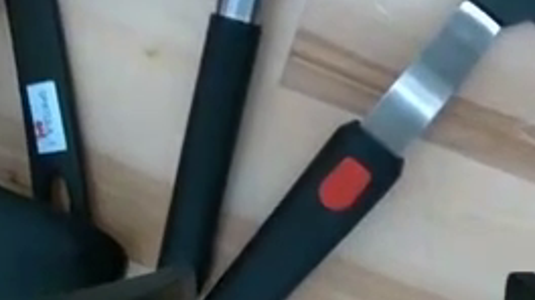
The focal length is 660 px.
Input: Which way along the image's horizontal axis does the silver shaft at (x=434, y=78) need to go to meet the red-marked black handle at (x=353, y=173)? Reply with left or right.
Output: left
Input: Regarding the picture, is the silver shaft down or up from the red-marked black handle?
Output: up
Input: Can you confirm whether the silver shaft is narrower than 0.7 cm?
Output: no
